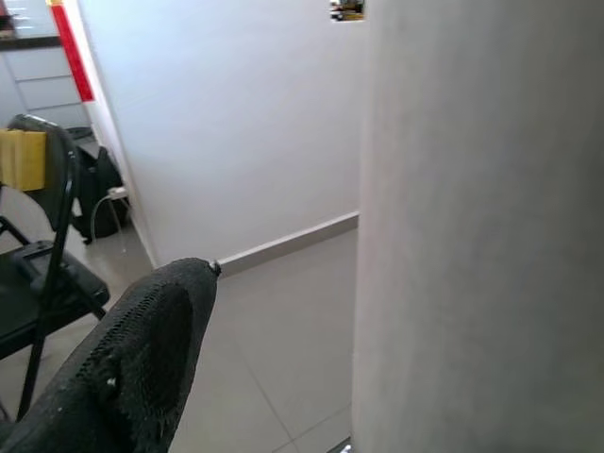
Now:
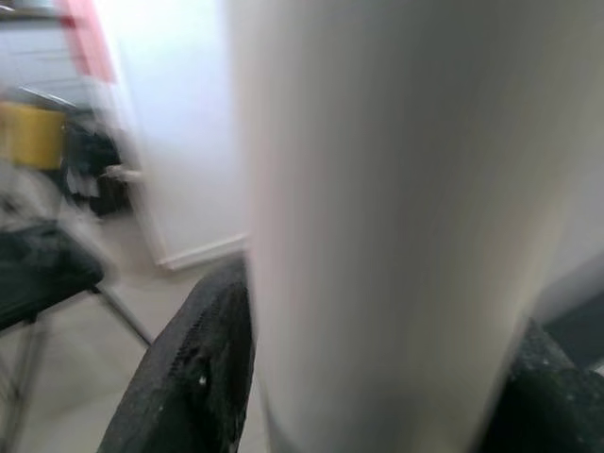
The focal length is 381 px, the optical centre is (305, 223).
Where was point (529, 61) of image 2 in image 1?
out of view
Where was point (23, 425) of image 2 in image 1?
out of view
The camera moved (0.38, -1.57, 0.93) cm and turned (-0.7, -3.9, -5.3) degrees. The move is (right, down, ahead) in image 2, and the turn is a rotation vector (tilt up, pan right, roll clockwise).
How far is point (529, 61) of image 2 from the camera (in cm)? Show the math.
In image 1: out of view, so can't triangulate
Depth: about 4.9 cm
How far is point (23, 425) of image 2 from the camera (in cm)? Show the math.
In image 1: out of view, so can't triangulate
Depth: about 93.2 cm
